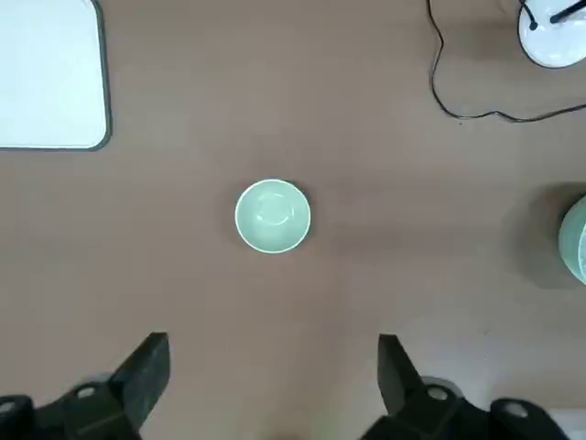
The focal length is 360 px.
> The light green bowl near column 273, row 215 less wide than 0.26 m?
yes
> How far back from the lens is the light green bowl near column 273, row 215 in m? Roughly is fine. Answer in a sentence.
The camera sees the light green bowl near column 273, row 215 at a depth of 0.60 m.
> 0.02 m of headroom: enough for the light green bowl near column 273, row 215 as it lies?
no
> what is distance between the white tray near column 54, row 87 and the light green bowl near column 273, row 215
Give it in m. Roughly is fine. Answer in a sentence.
The direct distance between the white tray near column 54, row 87 and the light green bowl near column 273, row 215 works out to 0.41 m.
